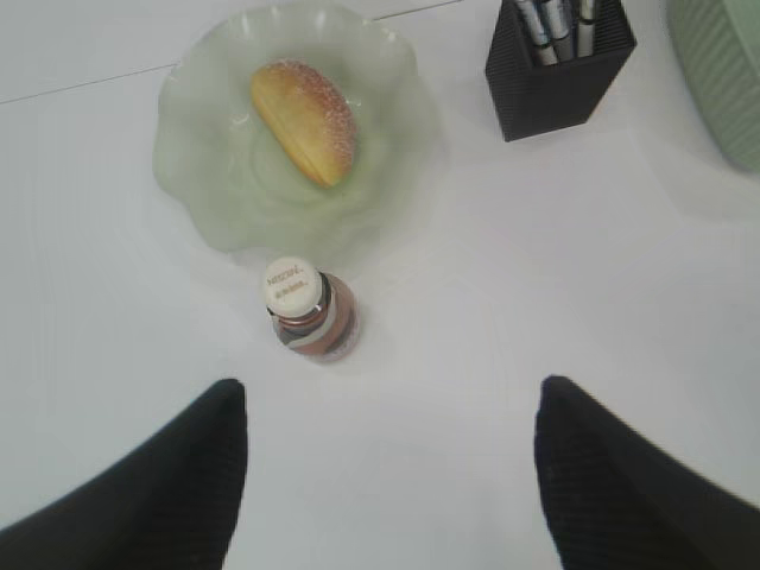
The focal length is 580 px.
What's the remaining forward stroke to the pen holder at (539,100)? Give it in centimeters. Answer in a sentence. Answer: Counting only the direction the gripper points, the pen holder at (539,100) is ahead of the jaw tips by 35.0 centimeters.
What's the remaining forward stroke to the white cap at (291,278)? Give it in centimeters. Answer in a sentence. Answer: Counting only the direction the gripper points, the white cap at (291,278) is ahead of the jaw tips by 18.2 centimeters.
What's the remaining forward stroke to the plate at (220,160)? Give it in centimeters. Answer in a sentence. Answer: Counting only the direction the gripper points, the plate at (220,160) is ahead of the jaw tips by 38.4 centimeters.
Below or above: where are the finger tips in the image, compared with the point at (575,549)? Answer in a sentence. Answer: The finger tips appear above the point at (575,549) in the image.
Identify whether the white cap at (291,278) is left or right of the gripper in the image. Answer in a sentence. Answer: The white cap at (291,278) is positioned to the gripper's left.
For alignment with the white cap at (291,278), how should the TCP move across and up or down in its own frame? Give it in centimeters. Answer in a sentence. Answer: The alignment correction needed for the white cap at (291,278) in the tool frame is 5.1 centimeters left and 4.4 centimeters down.
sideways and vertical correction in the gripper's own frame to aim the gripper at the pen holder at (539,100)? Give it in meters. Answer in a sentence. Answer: To line the gripper up with the pen holder at (539,100) in its own frame, it should move 0.113 meters right and 0.031 meters up.
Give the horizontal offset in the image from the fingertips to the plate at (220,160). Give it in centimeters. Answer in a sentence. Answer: The horizontal offset in the image from the tool tip to the plate at (220,160) is 13.9 centimeters left.
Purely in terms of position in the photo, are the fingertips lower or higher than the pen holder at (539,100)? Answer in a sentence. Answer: In the photo, the fingertips appear lower than the pen holder at (539,100).
